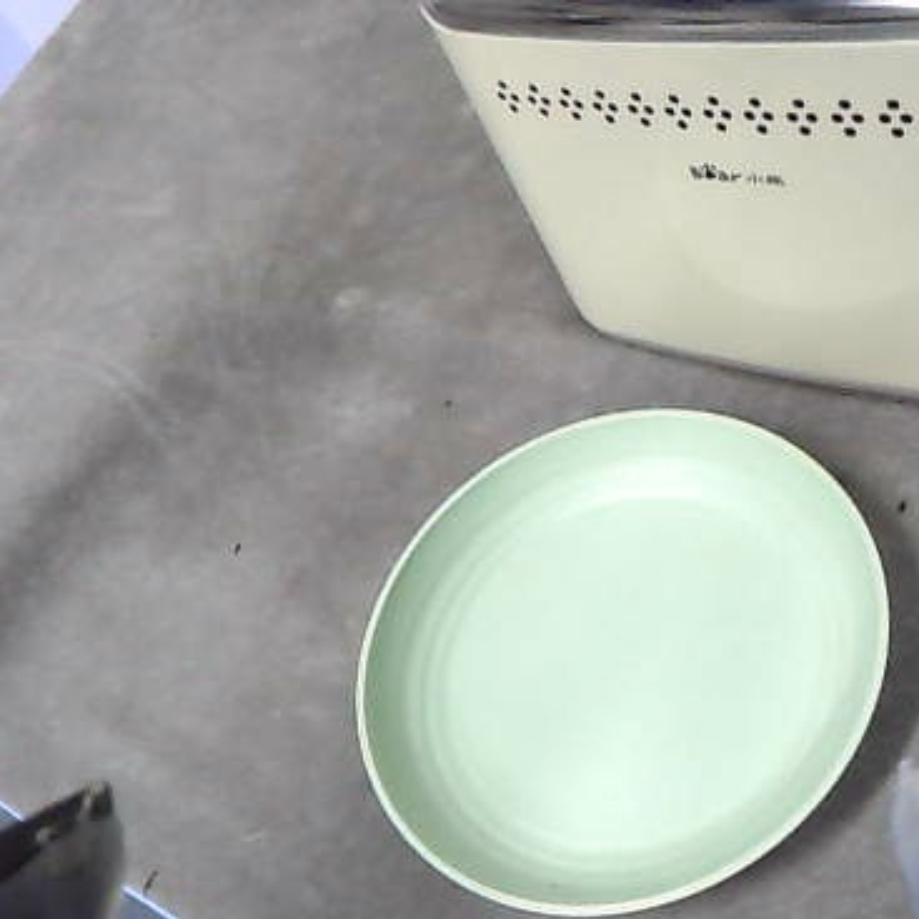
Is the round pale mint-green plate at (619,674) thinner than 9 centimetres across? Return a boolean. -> false
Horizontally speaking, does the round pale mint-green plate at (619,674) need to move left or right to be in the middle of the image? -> left
